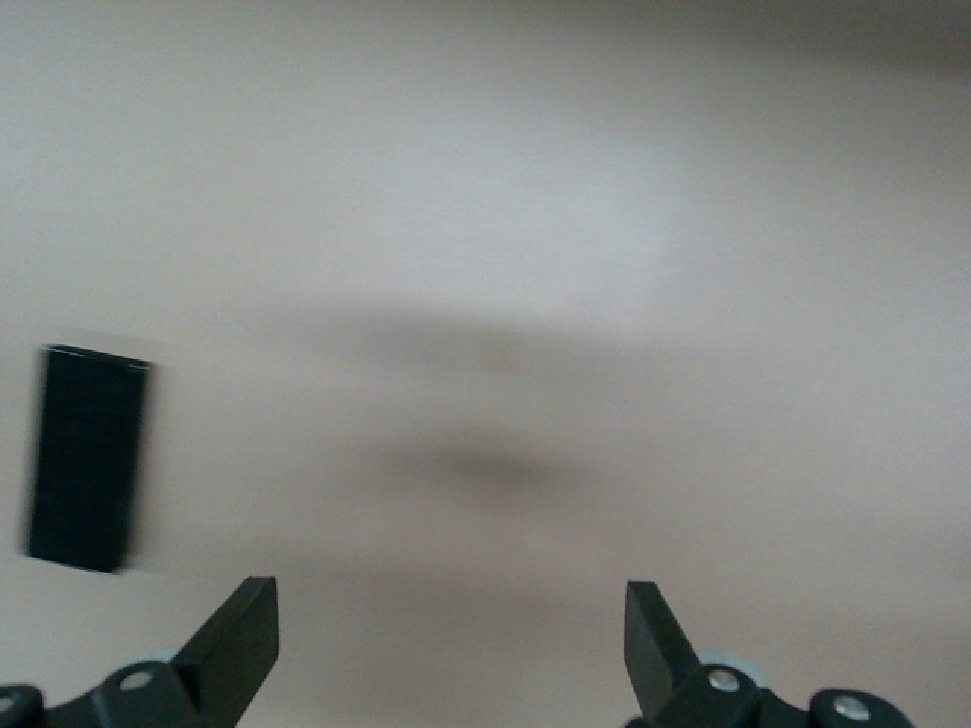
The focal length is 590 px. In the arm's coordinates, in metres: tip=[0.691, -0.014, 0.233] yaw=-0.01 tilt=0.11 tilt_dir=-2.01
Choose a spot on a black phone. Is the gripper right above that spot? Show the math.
Black phone: at (93, 395)
Going straight down, the gripper lands at: (490, 397)
Offset right in the image ≈ -0.278 m
Offset up in the image ≈ 0.005 m
Image right, in the arm's axes = (cos(yaw), sin(yaw)) = (cos(-0.01), sin(-0.01)) = (1.000, -0.010)
Image up, in the arm's axes = (-sin(yaw), cos(yaw)) = (0.010, 1.000)
Move = offset right · image right + offset up · image up = -0.278 · (1.000, -0.010) + 0.005 · (0.010, 1.000) = (-0.278, 0.008) m
New position = tip + move = (0.691, -0.014) + (-0.278, 0.008) = (0.413, -0.006) m
Distance to move = √((-0.278)² + 0.008²) = 0.278 m
Lined up (within 0.02 m)? 0.278 ≥ 0.02, so no
